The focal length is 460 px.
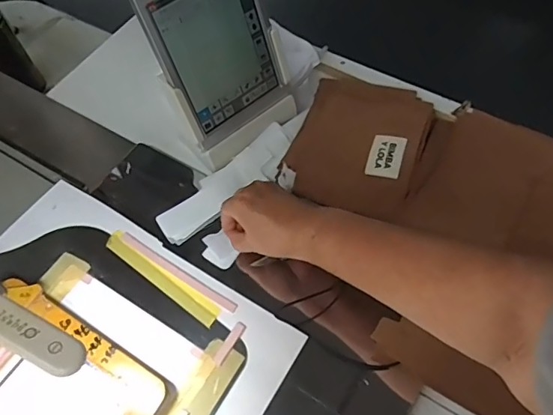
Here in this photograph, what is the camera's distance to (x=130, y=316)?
0.515 metres

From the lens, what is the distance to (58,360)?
1.063 ft

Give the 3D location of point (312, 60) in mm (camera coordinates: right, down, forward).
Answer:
(52, -217, 682)

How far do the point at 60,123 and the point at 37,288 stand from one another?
0.916ft

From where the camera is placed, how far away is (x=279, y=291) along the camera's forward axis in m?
0.578

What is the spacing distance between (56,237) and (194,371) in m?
0.244

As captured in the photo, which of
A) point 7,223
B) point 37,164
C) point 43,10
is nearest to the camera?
point 7,223

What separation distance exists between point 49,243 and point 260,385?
0.308 meters

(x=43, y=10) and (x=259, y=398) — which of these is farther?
(x=43, y=10)

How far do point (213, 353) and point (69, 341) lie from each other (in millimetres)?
186

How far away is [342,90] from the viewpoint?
653 mm

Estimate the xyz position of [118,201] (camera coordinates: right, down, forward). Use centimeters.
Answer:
(-20.0, -0.7, 58.7)

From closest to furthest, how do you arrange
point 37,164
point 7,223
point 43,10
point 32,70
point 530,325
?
point 530,325, point 7,223, point 37,164, point 32,70, point 43,10

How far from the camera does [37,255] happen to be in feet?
1.819

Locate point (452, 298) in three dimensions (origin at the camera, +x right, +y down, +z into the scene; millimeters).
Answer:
(137, 71, 361)

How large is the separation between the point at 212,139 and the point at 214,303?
0.207 m

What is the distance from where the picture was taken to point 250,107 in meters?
0.612

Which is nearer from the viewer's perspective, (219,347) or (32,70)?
(219,347)

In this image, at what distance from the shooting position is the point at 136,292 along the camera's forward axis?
1.727ft

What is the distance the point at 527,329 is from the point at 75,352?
32.1 centimetres

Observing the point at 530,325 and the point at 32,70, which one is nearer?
the point at 530,325

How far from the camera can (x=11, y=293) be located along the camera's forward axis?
49.2cm

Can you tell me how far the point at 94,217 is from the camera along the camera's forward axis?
1.892 ft
